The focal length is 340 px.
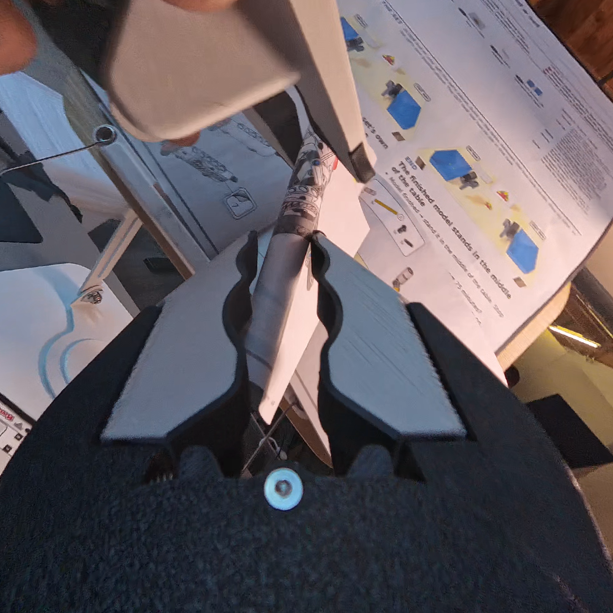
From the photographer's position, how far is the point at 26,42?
0.248ft

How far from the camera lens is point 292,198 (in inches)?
5.10

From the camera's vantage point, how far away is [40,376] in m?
0.24

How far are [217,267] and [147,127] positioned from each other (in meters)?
0.05

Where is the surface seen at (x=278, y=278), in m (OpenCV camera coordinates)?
(-0.011, -0.011, 0.117)

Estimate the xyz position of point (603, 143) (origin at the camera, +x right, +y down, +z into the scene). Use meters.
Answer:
(0.271, -0.155, 0.316)

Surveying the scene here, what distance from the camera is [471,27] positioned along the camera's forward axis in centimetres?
28.3

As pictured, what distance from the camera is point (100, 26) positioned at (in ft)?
0.24

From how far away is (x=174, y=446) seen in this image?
0.06 meters

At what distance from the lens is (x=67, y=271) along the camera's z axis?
315 millimetres

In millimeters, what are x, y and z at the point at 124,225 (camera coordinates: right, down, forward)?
(-138, -63, 241)

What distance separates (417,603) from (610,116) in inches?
18.23

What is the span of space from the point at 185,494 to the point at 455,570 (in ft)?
0.12

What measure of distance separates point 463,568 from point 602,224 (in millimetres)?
330

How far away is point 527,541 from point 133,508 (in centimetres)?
5.8

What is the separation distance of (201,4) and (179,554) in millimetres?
99

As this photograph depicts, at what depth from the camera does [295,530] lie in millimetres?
52

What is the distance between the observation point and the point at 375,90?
23.7 cm
